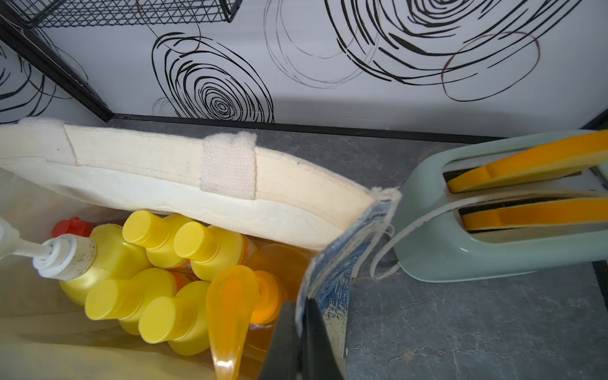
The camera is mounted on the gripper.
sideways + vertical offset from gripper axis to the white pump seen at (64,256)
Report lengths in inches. 7.9 inches left / 1.6 inches down
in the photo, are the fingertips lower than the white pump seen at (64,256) yes
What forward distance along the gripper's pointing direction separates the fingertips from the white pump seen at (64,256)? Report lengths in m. 0.074 meters
